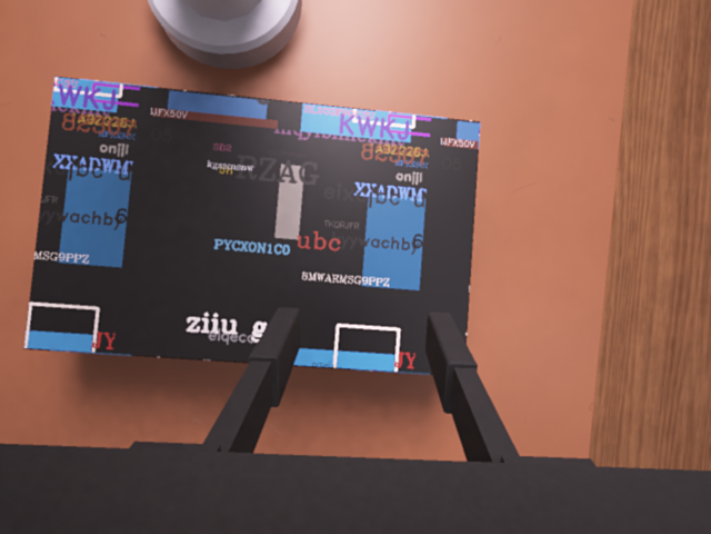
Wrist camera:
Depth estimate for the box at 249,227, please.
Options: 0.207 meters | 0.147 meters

0.207 meters

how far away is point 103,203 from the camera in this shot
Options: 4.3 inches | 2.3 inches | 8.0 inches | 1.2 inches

8.0 inches

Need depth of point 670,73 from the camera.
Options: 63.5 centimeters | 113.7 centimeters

113.7 centimeters

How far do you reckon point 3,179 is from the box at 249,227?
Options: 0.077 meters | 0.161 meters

0.161 meters

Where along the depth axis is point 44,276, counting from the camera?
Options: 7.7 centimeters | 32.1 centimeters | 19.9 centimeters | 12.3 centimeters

19.9 centimeters

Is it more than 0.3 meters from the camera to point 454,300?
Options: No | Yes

No

